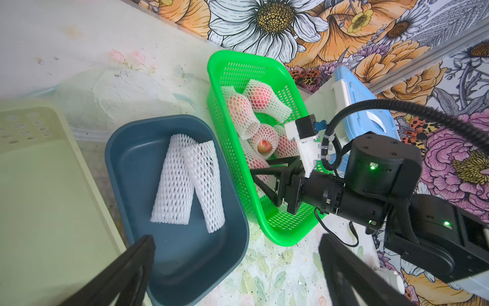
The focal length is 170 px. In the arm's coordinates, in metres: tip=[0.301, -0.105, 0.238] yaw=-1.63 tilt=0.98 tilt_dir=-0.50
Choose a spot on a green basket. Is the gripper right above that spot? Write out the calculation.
Green basket: pixel (233, 67)
Going straight down, the gripper lands at: (162, 229)
Offset right in the image ≈ 0.093 m
Offset up in the image ≈ 0.316 m
Image right, in the arm's axes = (cos(yaw), sin(yaw)) = (cos(-1.63), sin(-1.63)) = (-0.059, -0.998)
Image up, in the arm's axes = (-sin(yaw), cos(yaw)) = (0.998, -0.059)
Move = offset right × image right + offset up × image up = 0.093 × (-0.059, -0.998) + 0.316 × (0.998, -0.059) = (0.310, -0.111) m
New position = tip + move = (0.301, -0.105) + (0.310, -0.111) = (0.611, -0.216) m
Distance to move = √(0.310² + (-0.111)²) = 0.329 m
Lined up (within 0.02 m)? 0.329 ≥ 0.02, so no
